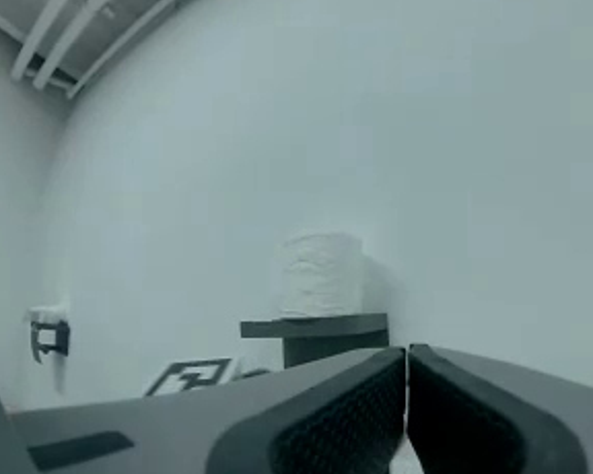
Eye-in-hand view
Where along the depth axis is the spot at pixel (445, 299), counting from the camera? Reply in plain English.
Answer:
In this image, the depth of the spot at pixel (445, 299) is roughly 35.3 centimeters.
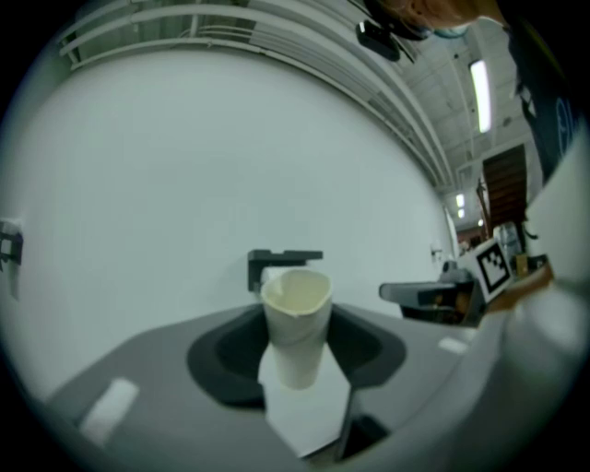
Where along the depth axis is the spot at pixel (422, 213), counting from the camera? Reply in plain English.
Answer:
In this image, the depth of the spot at pixel (422, 213) is roughly 118.7 centimeters.
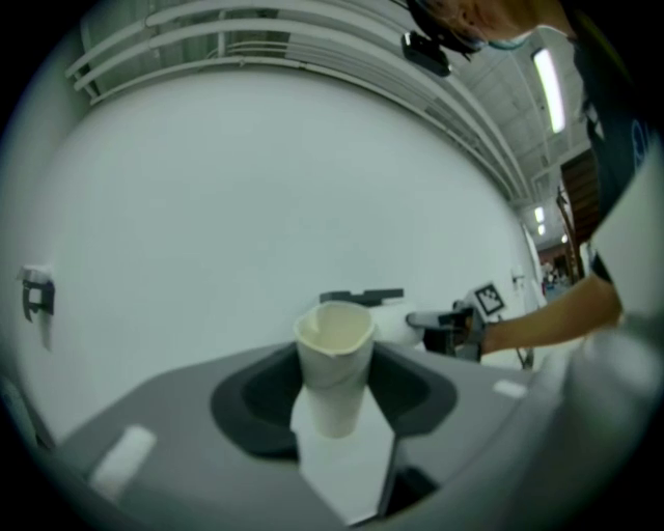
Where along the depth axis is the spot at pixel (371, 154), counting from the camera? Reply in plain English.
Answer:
In this image, the depth of the spot at pixel (371, 154) is roughly 56.8 centimeters.
